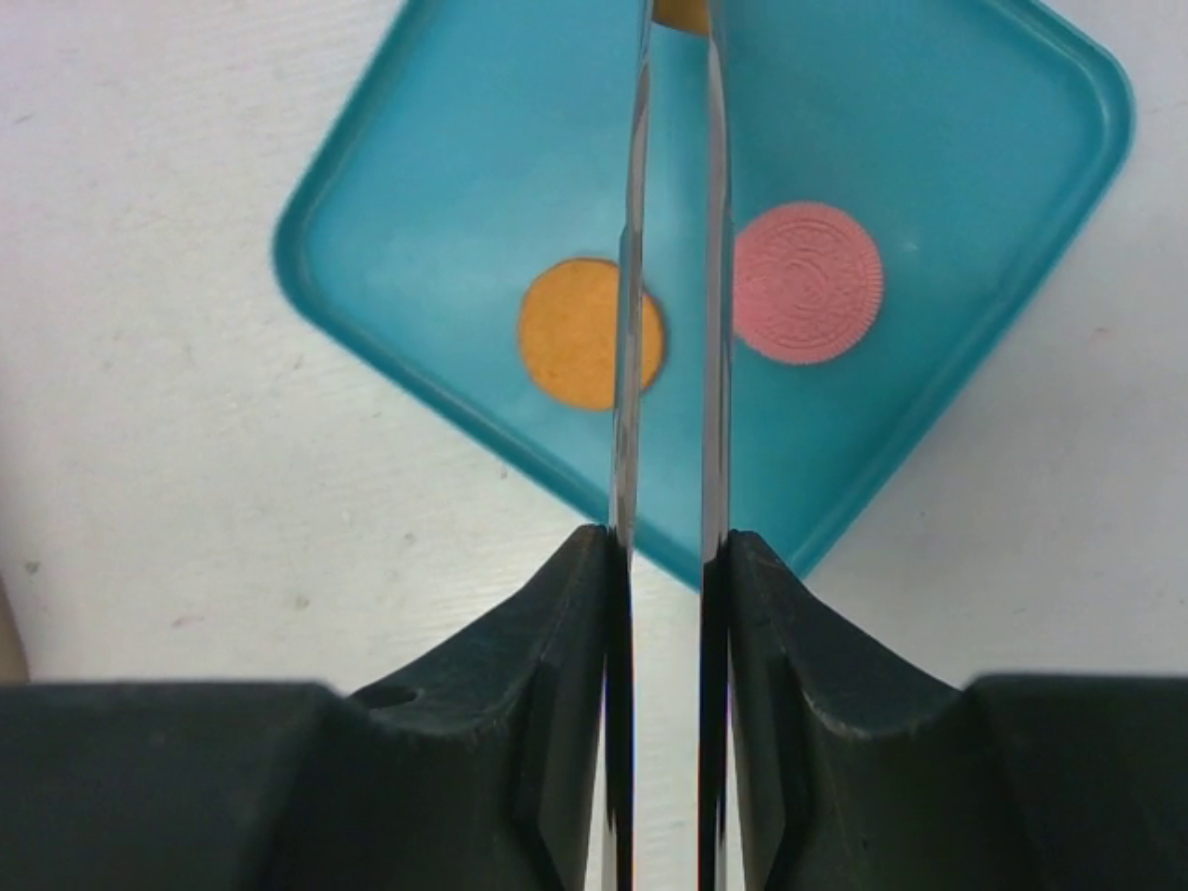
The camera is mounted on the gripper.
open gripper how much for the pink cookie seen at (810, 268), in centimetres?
4.1 centimetres

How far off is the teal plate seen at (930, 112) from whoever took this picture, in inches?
8.8 inches

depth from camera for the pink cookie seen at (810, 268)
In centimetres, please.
22.5 centimetres

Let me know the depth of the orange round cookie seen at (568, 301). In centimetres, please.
22.9 centimetres

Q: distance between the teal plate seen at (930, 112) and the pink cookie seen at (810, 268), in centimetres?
5.4 centimetres

